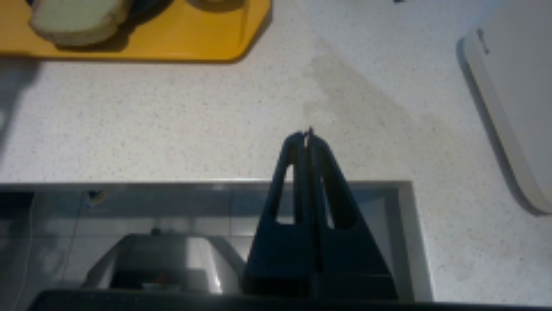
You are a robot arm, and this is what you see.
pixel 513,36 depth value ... 26.9 centimetres
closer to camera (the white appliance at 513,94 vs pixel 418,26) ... The white appliance at 513,94
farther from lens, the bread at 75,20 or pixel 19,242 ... Pixel 19,242
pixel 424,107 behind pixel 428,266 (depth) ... 6.1 centimetres
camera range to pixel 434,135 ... 30.7 centimetres
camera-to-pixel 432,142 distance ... 30.4 centimetres
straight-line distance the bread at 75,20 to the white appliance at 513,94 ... 46.1 centimetres
